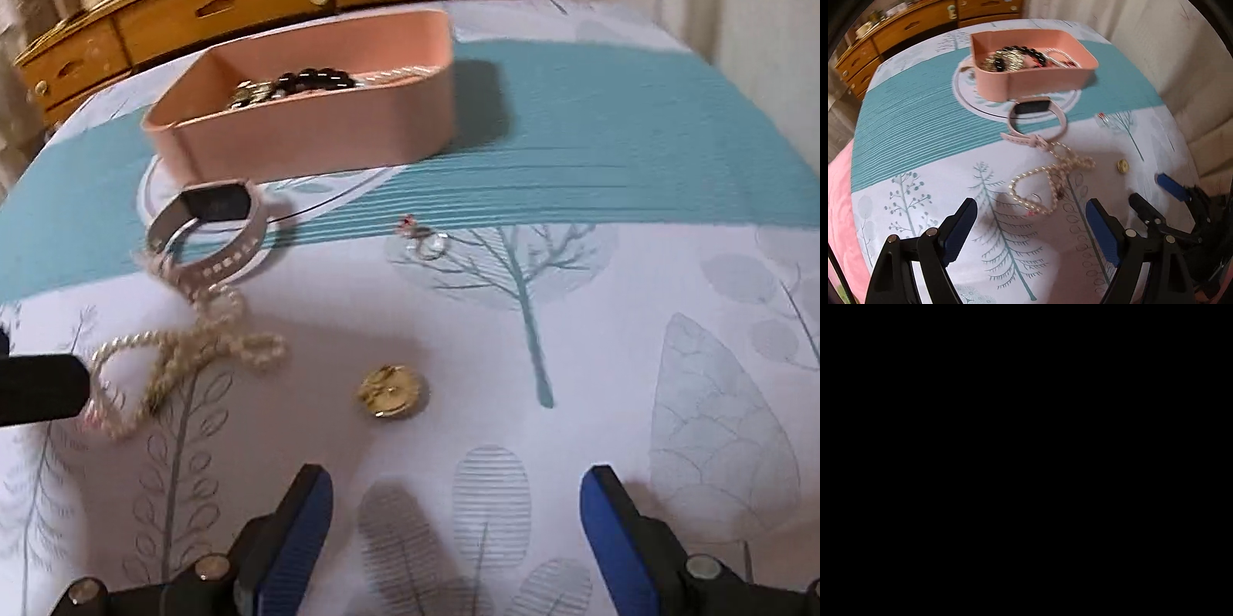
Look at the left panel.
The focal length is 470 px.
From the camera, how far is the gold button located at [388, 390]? It's about 15.1 centimetres away.
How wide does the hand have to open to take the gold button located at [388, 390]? Maybe 2.3 centimetres.
